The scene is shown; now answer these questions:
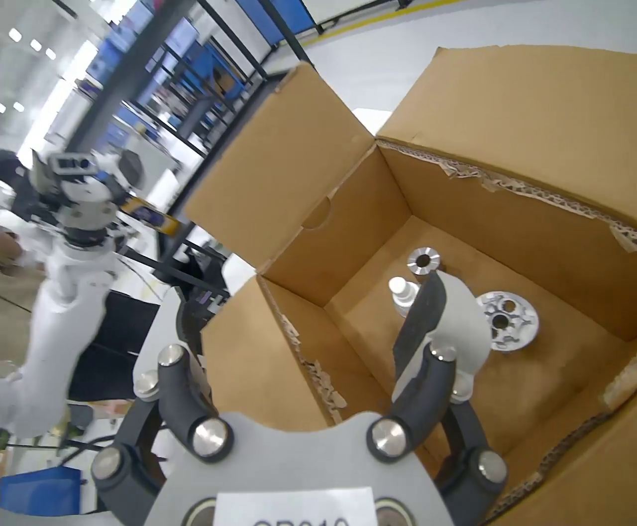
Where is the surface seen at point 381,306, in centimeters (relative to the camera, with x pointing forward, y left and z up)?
(36.4, -10.5, -6.5)

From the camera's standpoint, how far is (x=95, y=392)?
0.67 metres

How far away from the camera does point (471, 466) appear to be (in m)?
0.06

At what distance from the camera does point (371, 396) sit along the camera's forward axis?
27.1 centimetres

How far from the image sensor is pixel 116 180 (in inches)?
13.32

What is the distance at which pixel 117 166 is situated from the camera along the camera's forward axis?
0.34 meters

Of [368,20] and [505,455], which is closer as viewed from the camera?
[505,455]

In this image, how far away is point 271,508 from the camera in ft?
0.16

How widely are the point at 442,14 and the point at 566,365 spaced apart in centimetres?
267.8

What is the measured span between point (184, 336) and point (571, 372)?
1.098ft

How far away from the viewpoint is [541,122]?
16.9 cm

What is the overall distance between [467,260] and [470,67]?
22.2 centimetres

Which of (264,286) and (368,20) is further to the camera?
(368,20)

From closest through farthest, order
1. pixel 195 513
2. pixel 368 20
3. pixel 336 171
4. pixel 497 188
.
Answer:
pixel 195 513
pixel 497 188
pixel 336 171
pixel 368 20

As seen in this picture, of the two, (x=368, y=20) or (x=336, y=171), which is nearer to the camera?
(x=336, y=171)

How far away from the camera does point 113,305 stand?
0.75m

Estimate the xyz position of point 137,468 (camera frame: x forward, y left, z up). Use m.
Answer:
(0.061, 0.047, -0.054)

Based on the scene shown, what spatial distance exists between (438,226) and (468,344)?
1.056 ft

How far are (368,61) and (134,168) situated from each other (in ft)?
8.21

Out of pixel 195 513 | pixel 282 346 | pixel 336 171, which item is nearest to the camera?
pixel 195 513

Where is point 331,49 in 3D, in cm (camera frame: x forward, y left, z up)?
(261.1, -22.5, 248.6)

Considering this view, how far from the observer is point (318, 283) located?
0.39m

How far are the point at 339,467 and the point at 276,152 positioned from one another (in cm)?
30.6
